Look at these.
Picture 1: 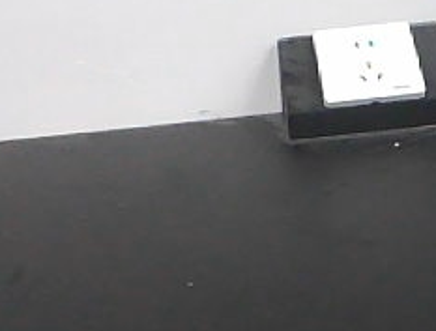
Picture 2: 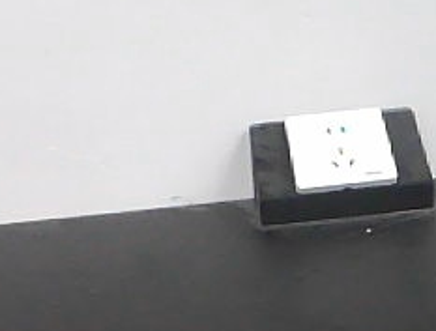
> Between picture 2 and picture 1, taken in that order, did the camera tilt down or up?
Down
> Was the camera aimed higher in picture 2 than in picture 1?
Yes
